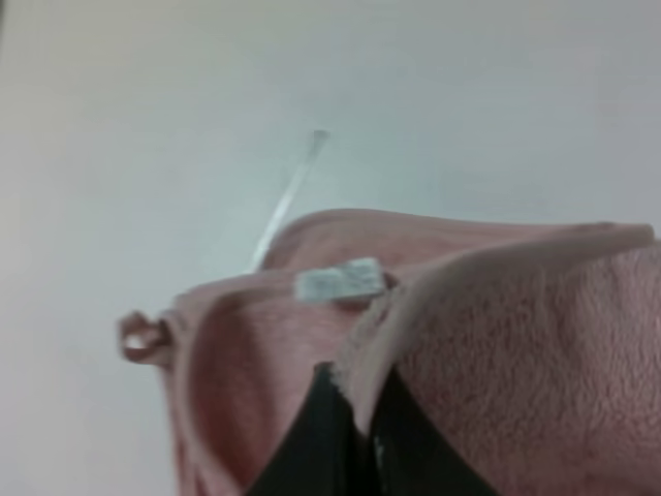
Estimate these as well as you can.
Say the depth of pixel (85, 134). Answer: 33.9 cm.
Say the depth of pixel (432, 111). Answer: 26.6 cm.
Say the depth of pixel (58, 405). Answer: 32.6 cm.
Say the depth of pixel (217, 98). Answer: 30.4 cm.
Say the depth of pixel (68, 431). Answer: 32.1 cm.
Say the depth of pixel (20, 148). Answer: 35.7 cm.
